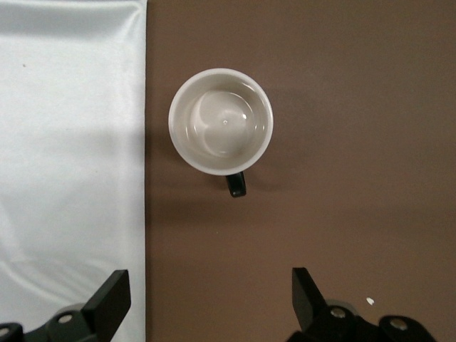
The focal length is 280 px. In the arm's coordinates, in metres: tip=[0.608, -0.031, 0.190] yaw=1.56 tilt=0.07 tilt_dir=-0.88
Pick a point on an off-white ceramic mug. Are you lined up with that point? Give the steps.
Off-white ceramic mug: pixel (221, 121)
Going straight down, the gripper lands at: (227, 194)
Error right in the picture ~ -0.007 m
Error up in the picture ~ 0.093 m
Picture right, in the arm's axes = (cos(yaw), sin(yaw)) = (cos(1.56), sin(1.56)) = (0.011, 1.000)
Picture up, in the arm's axes = (-sin(yaw), cos(yaw)) = (-1.000, 0.011)
Move = error right * picture right + error up * picture up = -0.007 * (0.011, 1.000) + 0.093 * (-1.000, 0.011) = (-0.093, -0.006) m
Target = tip + move = (0.608, -0.031) + (-0.093, -0.006) = (0.515, -0.037) m
Distance to move = sqrt((-0.093)**2 + (-0.006)**2) = 0.093 m
Lined up (within 0.02 m)? 0.093 >= 0.02, so no
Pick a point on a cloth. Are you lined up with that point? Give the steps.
Cloth: pixel (73, 55)
Going straight down, the gripper lands at: (227, 194)
Error right in the picture ~ -0.184 m
Error up in the picture ~ 0.175 m
Picture right, in the arm's axes = (cos(yaw), sin(yaw)) = (cos(1.56), sin(1.56)) = (0.011, 1.000)
Picture up, in the arm's axes = (-sin(yaw), cos(yaw)) = (-1.000, 0.011)
Move = error right * picture right + error up * picture up = -0.184 * (0.011, 1.000) + 0.175 * (-1.000, 0.011) = (-0.177, -0.182) m
Target = tip + move = (0.608, -0.031) + (-0.177, -0.182) = (0.431, -0.213) m
Distance to move = sqrt((-0.177)**2 + (-0.182)**2) = 0.254 m
Lined up (within 0.02 m)? 0.254 >= 0.02, so no
